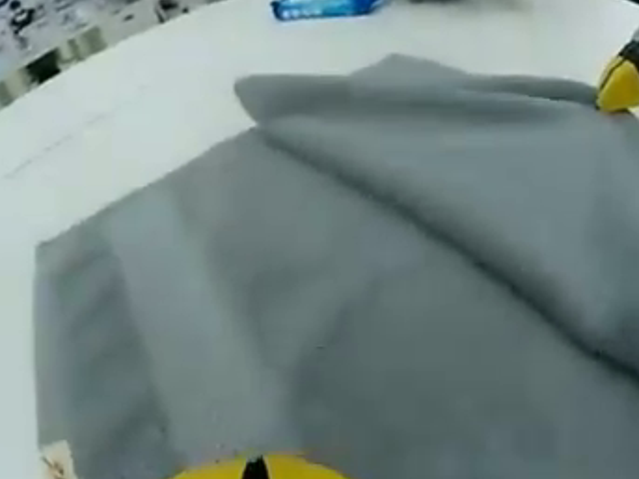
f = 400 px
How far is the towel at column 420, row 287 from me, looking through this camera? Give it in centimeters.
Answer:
around 16.1 centimeters
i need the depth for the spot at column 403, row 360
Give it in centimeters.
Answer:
around 13.7 centimeters
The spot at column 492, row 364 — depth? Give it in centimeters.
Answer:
around 13.0 centimeters
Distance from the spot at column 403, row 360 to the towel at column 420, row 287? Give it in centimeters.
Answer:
around 3.5 centimeters
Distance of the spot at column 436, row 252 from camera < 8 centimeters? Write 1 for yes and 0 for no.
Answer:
0
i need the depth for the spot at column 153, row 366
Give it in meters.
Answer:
around 0.147 meters
